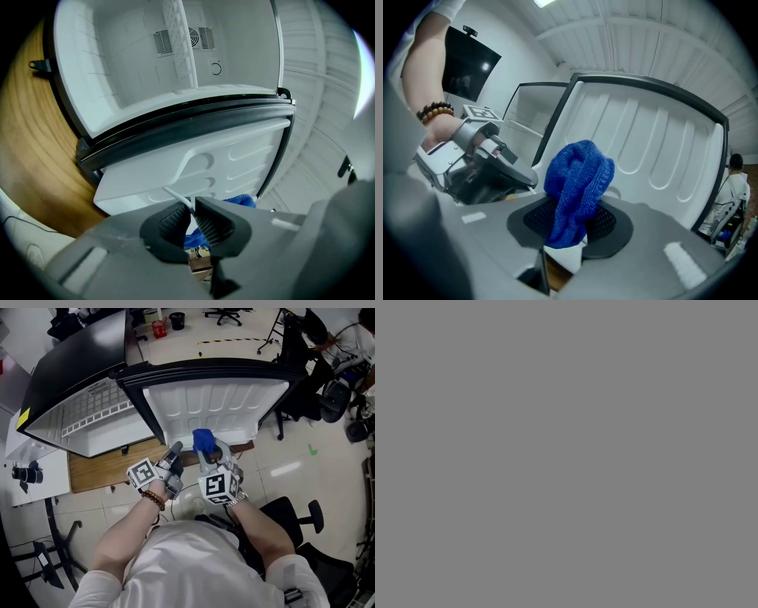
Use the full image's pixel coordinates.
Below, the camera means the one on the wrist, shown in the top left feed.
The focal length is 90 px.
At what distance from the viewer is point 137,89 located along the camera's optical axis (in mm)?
236

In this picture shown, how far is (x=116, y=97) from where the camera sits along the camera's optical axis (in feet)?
0.622

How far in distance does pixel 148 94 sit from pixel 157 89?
0.118 ft

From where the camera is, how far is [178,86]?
265mm

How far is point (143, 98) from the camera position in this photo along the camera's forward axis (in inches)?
10.08

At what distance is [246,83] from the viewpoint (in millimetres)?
197

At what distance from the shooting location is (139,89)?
0.782 feet

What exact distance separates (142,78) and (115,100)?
4.49 inches

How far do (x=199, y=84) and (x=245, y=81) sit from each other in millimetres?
155

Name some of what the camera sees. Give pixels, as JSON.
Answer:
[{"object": "thin white strip", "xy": [176, 195]}, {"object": "fridge door", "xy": [235, 158]}]

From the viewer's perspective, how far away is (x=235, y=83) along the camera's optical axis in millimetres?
238

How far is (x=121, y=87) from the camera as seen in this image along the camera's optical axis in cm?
21.1

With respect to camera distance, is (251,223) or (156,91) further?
(156,91)

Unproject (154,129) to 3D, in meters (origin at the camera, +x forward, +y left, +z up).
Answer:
(0.096, 0.041, 0.026)

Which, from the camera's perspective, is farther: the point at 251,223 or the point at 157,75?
the point at 157,75

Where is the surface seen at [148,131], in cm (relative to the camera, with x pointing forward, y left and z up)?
(9.5, 4.9, 2.5)

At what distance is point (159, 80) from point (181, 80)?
74 millimetres
